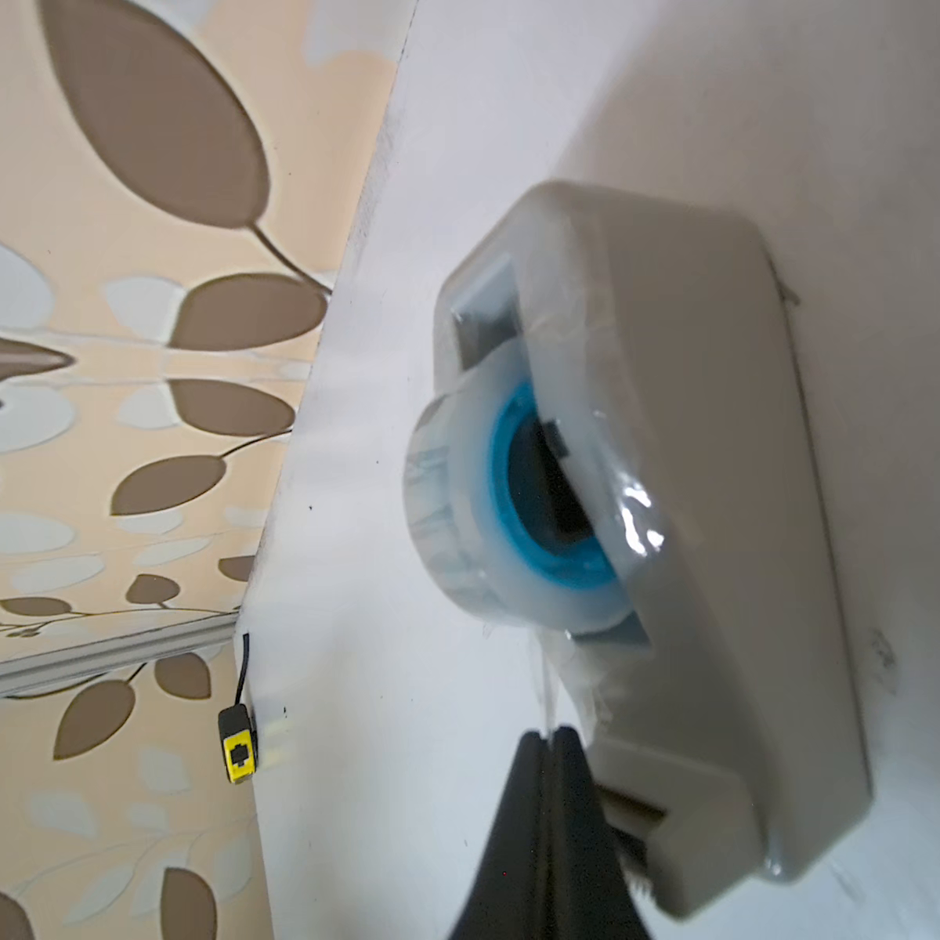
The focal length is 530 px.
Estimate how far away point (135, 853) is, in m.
0.678
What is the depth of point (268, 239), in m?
0.313
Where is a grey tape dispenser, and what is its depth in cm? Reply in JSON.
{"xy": [715, 487], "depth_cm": 8.3}
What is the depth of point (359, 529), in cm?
30.9
